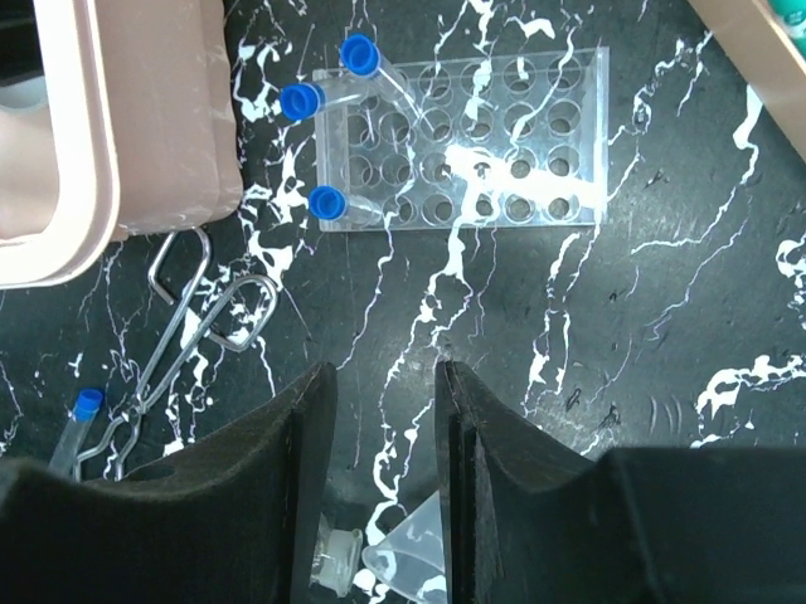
The gap from the gripper tips to the blue-capped test tube at (333, 206) is around 8.6 centimeters.
